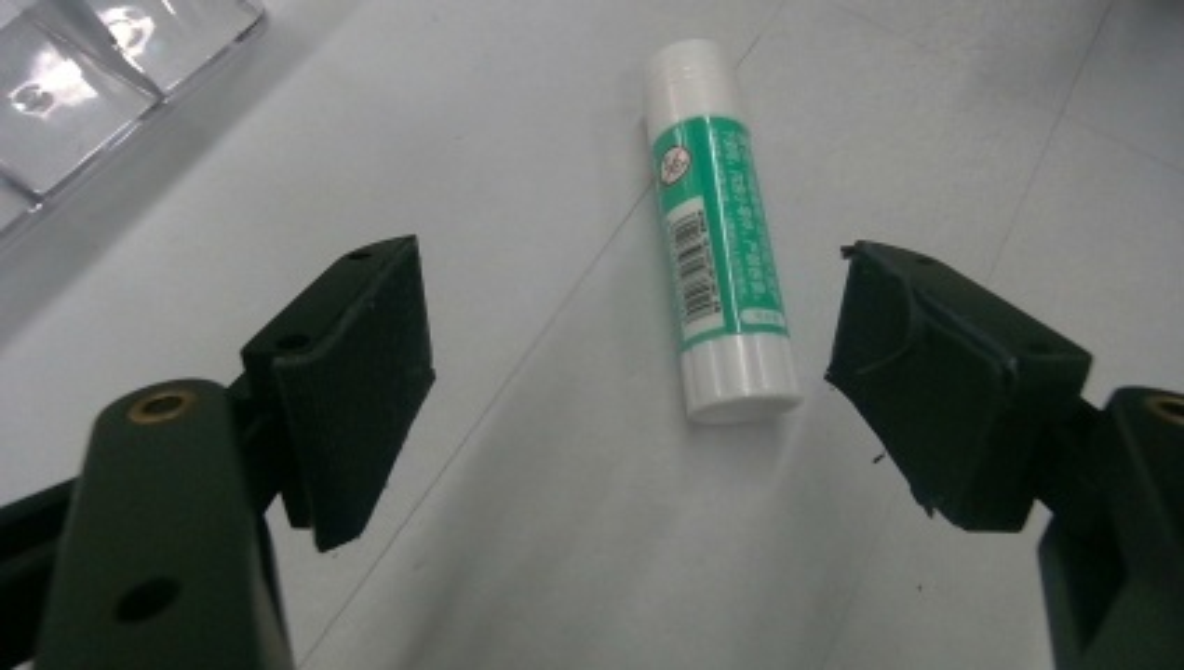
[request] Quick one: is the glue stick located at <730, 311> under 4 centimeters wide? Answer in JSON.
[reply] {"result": true}
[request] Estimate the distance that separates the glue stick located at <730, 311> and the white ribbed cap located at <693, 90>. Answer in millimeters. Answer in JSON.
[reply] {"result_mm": 59}
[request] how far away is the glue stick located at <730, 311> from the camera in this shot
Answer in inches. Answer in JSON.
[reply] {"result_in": 5}
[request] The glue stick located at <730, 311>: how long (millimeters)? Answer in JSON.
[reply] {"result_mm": 98}
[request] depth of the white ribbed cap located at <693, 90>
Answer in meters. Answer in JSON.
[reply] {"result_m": 0.15}
